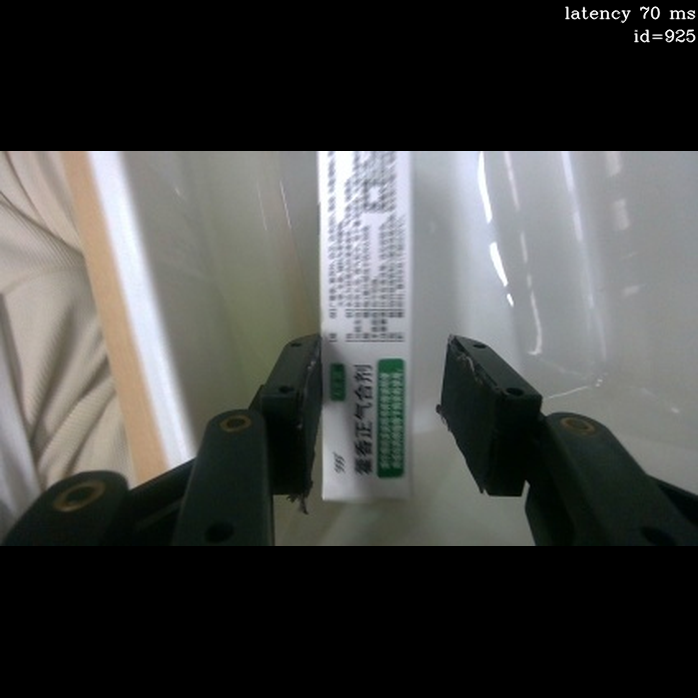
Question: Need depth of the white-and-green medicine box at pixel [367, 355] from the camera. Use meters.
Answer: ~0.096 meters

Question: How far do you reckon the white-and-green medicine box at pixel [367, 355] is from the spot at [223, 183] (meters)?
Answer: ~0.162 meters

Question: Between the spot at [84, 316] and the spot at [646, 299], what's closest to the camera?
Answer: The spot at [646, 299]

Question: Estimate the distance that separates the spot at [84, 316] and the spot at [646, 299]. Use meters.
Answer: ~0.362 meters

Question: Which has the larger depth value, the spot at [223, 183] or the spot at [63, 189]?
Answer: The spot at [63, 189]

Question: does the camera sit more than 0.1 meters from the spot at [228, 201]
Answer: Yes

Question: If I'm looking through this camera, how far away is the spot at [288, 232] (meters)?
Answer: ~0.203 meters

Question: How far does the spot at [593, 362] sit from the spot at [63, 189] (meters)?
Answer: ~0.367 meters

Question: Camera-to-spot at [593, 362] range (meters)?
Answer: ~0.194 meters

